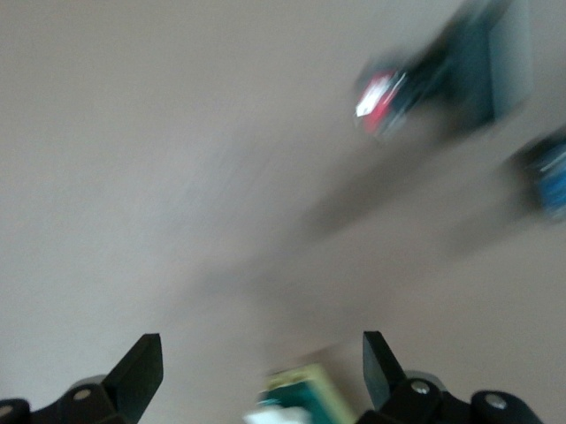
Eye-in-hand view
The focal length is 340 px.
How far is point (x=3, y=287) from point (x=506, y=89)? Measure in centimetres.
Approx. 42.1 cm.
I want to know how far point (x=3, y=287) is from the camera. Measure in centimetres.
Approx. 32.3 cm.
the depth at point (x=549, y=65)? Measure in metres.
Approx. 0.156 m.
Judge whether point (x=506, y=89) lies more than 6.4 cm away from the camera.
Yes.
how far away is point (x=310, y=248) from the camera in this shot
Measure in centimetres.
Approx. 22.3 cm.
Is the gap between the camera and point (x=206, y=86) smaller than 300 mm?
Yes.
